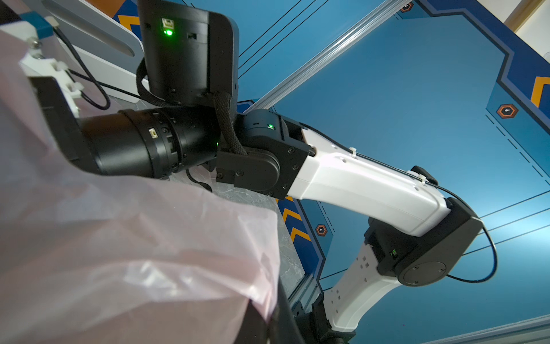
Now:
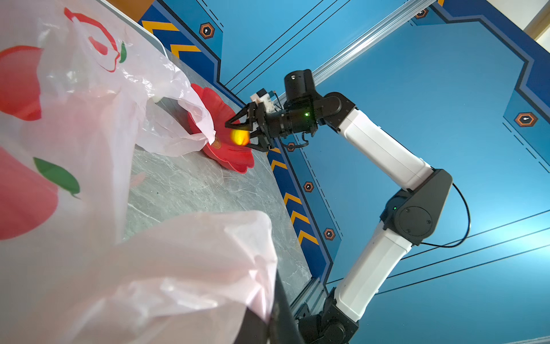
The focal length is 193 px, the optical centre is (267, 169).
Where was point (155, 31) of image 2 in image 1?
[132, 26]
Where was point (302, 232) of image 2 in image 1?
[294, 229]
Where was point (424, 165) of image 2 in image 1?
moved
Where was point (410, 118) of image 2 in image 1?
[397, 112]
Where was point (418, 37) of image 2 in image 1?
[404, 31]
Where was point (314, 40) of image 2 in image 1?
[300, 35]
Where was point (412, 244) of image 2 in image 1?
moved
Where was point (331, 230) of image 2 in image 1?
[323, 226]
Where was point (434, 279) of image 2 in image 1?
hidden
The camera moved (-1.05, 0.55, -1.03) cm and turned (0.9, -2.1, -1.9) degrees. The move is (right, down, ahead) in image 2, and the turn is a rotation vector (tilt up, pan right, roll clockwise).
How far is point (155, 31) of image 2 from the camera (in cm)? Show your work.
Match in image 1: (132, 26)
Lens distortion: small, but non-square pixels can throw off triangulation
Depth ≈ 53.3 cm
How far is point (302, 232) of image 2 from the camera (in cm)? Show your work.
Match in image 1: (294, 229)
Lens distortion: small
With the camera's turn undone = (294, 229) rotated by (-0.9, 2.1, 1.9) degrees = (299, 234)
Parallax in x = 299 − 302 = -3 px, too small to triangulate
Depth ≈ 81.4 cm
